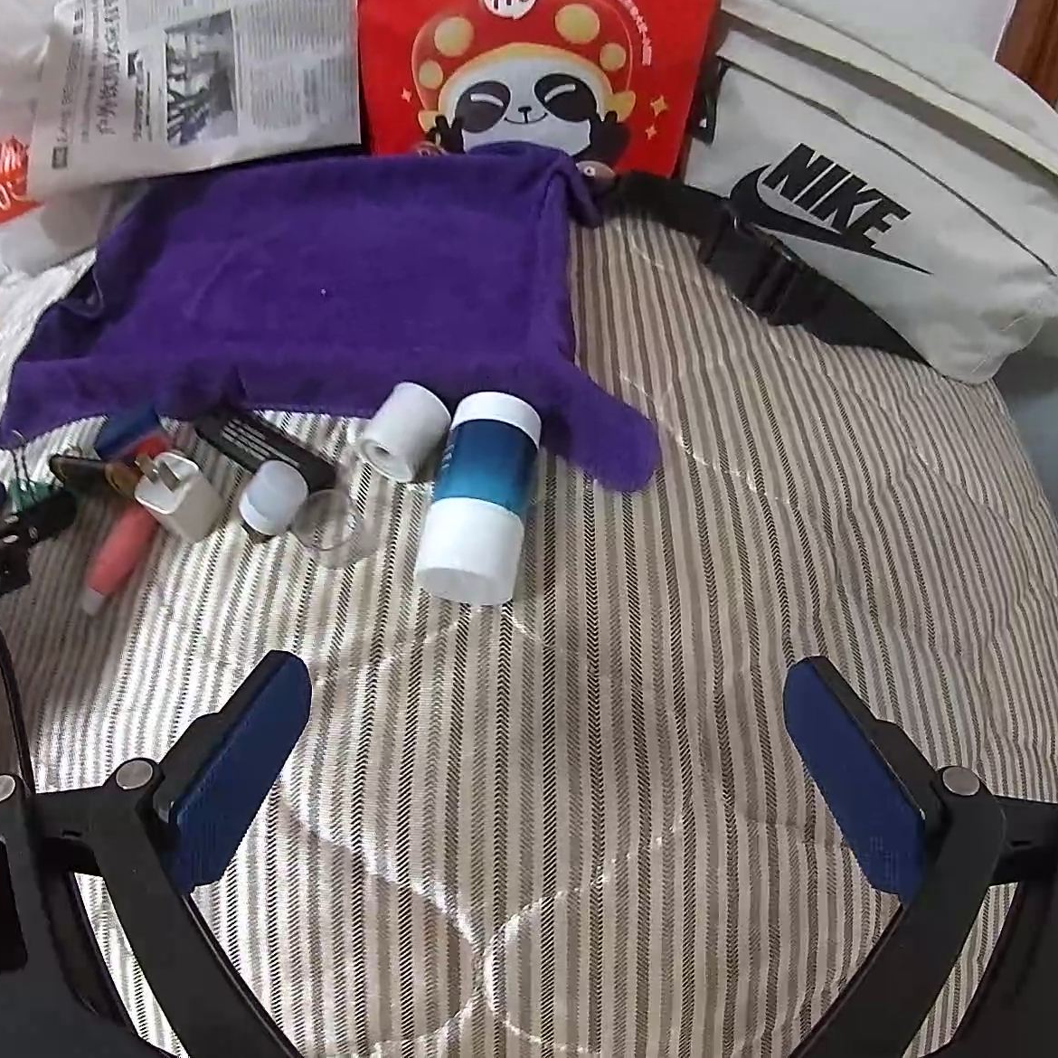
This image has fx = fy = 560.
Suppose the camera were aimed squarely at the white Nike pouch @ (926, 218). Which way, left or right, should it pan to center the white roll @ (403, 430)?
left
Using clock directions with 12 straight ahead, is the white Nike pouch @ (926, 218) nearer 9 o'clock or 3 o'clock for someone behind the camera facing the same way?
3 o'clock
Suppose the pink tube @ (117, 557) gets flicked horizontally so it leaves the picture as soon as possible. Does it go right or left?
left
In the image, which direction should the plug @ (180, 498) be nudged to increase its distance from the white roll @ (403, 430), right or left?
left
